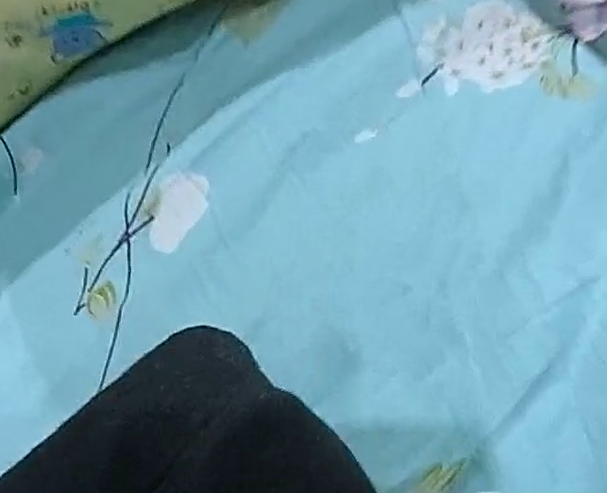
Query: Estimate the real-world distance between the point at column 221, row 460 and the point at column 431, row 324.
Options: 0.150 meters | 0.071 meters | 0.104 meters
Result: 0.071 meters
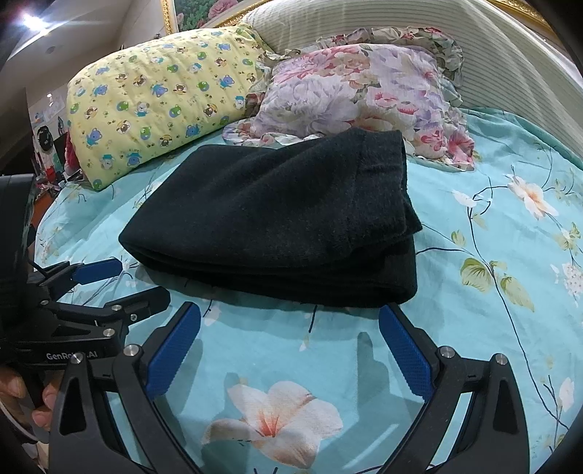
Query: Estimate the real-world distance between the point at column 272, row 98 and the point at column 186, row 288.
Options: 0.752 meters | 0.389 meters
Result: 0.389 meters
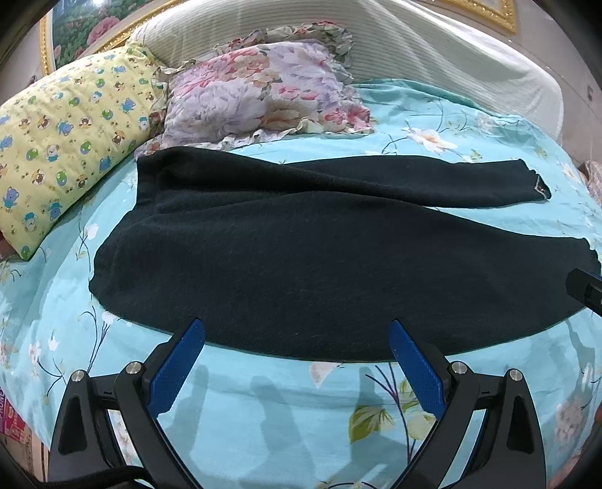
Query: Estimate the real-world distance between the point at column 172, row 431 and the point at column 332, row 152.
Options: 0.255 meters | 0.552 meters | 0.812 meters | 0.375 meters
Result: 0.375 meters
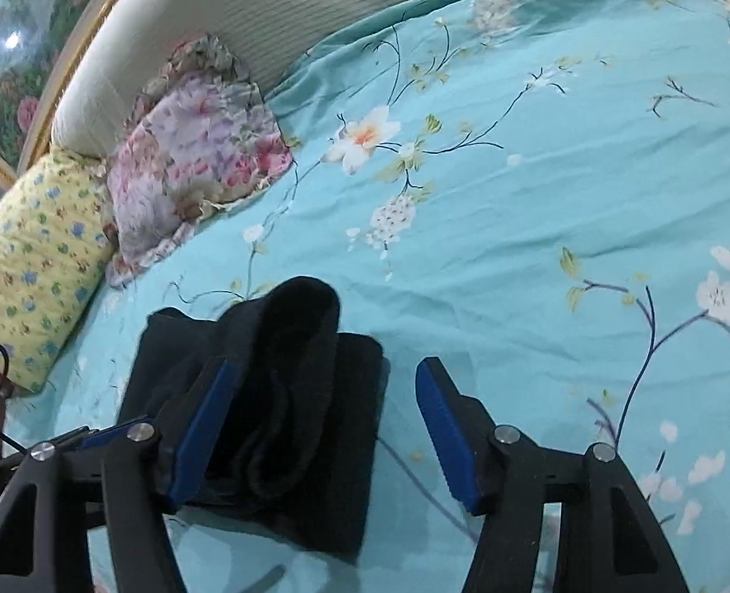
Query: Estimate the real-world distance between the point at column 424, row 443 and the point at column 448, row 427.
Options: 0.085 meters | 0.042 meters
Result: 0.085 meters
